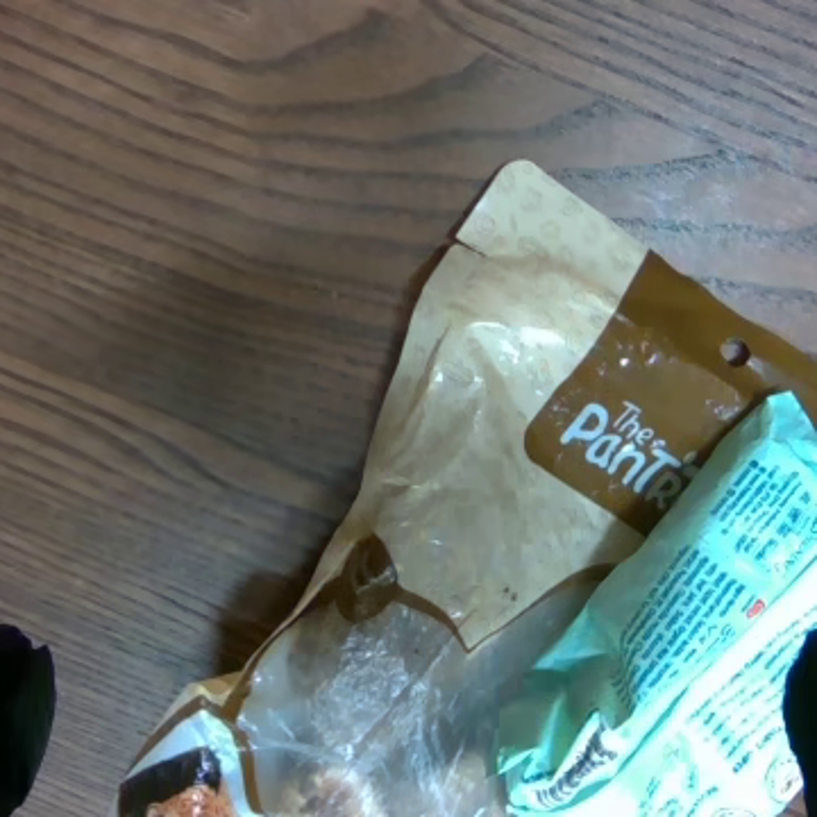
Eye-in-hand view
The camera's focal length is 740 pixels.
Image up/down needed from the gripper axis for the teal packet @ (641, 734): down
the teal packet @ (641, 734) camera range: 17 centimeters
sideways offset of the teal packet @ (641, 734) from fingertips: right by 6 centimeters
